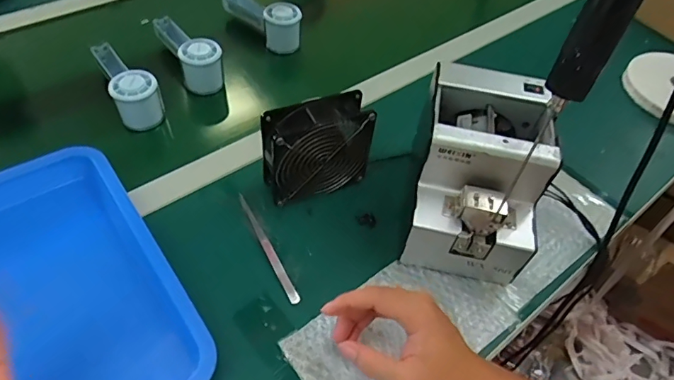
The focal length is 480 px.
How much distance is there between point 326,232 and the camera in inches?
21.65

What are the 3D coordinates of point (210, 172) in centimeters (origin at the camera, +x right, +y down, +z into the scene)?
(-16.2, -2.2, 61.0)

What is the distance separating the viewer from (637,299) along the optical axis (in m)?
1.211

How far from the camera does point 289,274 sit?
1.660 ft

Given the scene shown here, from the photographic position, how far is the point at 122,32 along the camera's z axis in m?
1.231

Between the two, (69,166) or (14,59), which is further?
(14,59)

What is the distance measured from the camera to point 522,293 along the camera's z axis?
51.8cm

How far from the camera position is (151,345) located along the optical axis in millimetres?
440

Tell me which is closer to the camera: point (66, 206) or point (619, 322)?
point (66, 206)

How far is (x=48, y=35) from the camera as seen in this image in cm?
120.7

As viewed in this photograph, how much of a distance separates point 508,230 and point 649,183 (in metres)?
0.507

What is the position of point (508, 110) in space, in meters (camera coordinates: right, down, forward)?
(0.184, -0.085, 0.513)

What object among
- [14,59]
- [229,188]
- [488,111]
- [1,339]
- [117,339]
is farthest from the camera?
[14,59]

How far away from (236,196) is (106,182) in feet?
0.464

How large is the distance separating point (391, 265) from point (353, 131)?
15.3 centimetres

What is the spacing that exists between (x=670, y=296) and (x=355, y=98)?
1.064 metres

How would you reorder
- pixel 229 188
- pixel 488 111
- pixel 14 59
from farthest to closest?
1. pixel 14 59
2. pixel 229 188
3. pixel 488 111

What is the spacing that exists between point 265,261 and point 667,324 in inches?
46.90

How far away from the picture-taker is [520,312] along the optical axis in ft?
1.662

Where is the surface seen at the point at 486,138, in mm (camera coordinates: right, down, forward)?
(142, -49, 455)

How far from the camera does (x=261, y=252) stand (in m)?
0.517

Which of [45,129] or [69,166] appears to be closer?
[69,166]

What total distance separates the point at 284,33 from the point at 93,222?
401 mm
